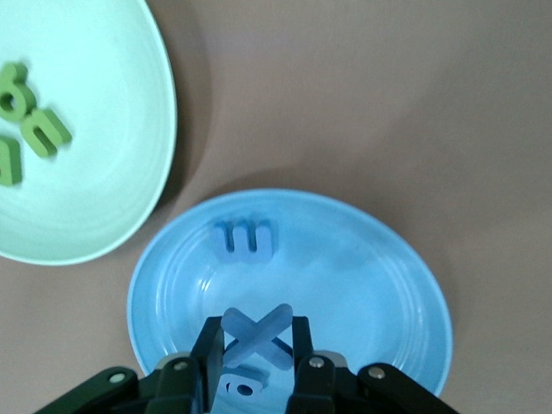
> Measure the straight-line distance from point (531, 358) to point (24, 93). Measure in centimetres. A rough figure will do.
36cm
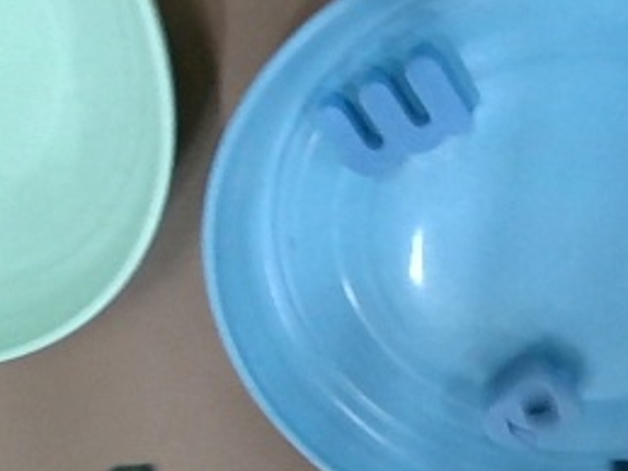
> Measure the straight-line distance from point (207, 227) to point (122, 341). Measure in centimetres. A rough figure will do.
9cm
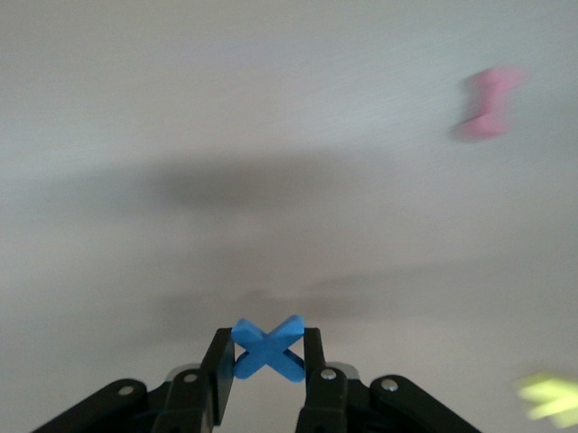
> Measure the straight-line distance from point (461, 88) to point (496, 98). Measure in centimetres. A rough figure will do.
2cm
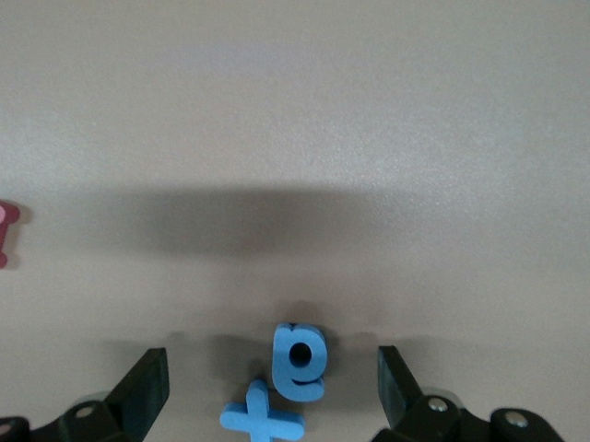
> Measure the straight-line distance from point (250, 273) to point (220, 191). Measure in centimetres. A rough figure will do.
4cm
